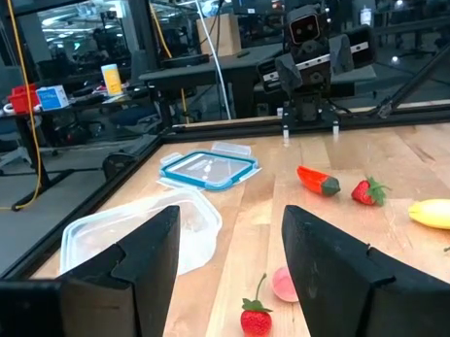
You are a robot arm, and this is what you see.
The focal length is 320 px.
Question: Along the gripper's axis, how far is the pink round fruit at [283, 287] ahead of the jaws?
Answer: 0.141 m from the fingertips.

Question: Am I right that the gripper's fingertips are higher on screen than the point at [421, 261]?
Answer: Yep.

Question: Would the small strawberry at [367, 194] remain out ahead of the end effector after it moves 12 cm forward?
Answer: yep

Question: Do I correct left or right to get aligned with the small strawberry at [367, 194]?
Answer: Confirmed: right.

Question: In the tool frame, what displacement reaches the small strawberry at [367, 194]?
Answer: Shift 0.201 m right, 0.120 m down and 0.276 m forward.

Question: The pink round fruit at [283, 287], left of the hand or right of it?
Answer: Confirmed: right.

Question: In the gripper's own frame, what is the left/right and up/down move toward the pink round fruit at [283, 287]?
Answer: The in-plane displacement from the gripper axis to the pink round fruit at [283, 287] amounts to 0.062 m right and 0.153 m down.

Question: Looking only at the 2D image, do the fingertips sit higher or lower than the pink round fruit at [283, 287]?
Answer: The fingertips are higher in the 2D image.

